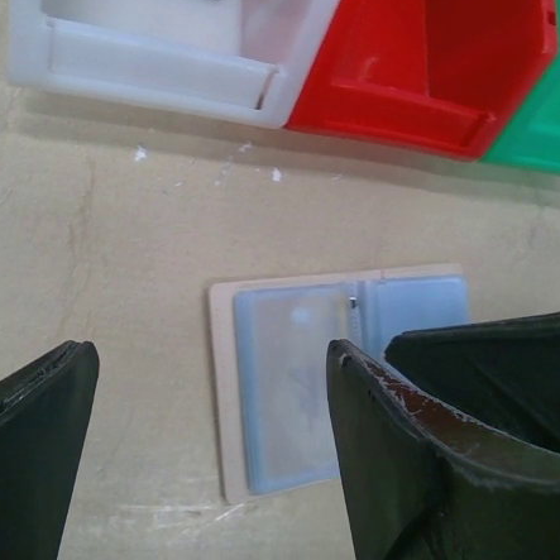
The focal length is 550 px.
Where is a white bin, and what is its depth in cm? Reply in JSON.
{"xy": [123, 38], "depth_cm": 20.7}
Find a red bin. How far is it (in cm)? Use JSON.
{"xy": [439, 47], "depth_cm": 31.4}
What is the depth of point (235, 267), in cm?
26.6
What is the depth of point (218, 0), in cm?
27.3
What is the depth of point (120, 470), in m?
0.24
